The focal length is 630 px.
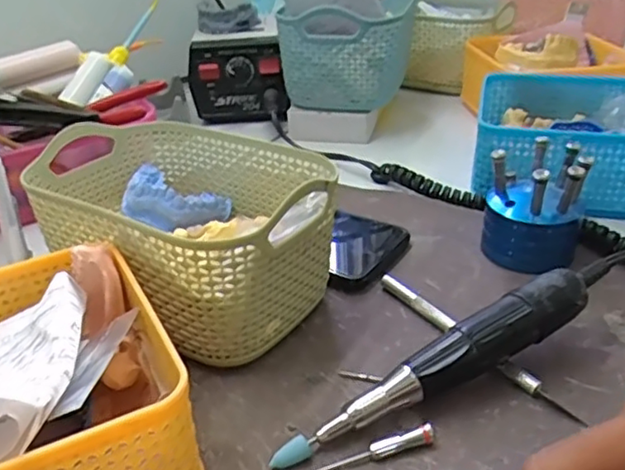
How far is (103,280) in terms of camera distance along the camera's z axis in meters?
0.30

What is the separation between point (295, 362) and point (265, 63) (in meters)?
0.38

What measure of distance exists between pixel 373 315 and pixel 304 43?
0.29 metres

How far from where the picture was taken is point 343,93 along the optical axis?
1.875 ft

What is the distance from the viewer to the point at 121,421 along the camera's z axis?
21.9 cm

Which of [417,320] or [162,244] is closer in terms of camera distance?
[162,244]

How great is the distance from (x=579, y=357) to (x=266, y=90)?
0.41 meters

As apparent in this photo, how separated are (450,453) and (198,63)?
1.502 feet

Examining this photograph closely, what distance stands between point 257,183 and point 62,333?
17.2 centimetres

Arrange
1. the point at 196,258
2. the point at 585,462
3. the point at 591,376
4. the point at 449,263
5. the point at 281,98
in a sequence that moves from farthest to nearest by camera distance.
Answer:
the point at 281,98
the point at 449,263
the point at 591,376
the point at 196,258
the point at 585,462

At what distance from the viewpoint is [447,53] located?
677mm

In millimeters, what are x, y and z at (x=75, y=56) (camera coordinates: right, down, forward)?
(-201, -151, 533)

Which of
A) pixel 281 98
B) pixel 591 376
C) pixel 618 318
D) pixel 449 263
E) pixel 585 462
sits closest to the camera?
pixel 585 462

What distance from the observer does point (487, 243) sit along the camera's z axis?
412mm

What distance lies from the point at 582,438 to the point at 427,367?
4.52 inches

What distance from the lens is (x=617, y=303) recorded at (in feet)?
1.22

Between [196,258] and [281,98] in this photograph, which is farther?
[281,98]

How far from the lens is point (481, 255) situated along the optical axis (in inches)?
16.42

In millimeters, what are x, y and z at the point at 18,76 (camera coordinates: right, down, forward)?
(-244, -131, 521)

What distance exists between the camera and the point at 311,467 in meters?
0.28

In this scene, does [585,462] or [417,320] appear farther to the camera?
[417,320]

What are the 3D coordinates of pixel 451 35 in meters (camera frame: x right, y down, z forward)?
(0.144, -0.206, 0.660)

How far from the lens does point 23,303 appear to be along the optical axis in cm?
31.4
